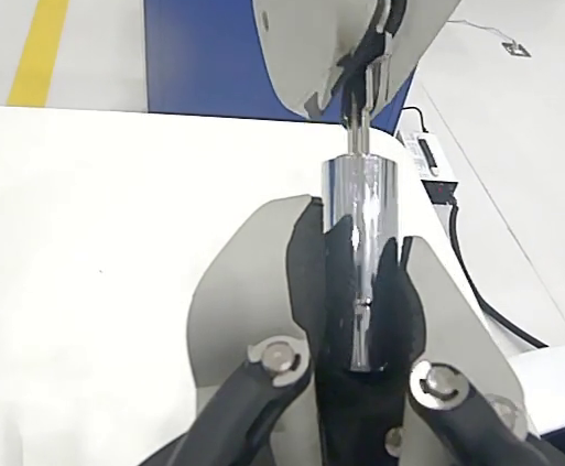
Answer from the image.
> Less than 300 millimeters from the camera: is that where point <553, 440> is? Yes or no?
no
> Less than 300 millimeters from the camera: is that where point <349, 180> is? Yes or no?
yes
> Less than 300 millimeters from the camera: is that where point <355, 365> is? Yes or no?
yes
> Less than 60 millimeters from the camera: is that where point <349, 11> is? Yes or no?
no
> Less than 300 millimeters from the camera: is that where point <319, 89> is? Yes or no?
yes
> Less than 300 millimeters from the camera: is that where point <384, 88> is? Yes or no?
yes
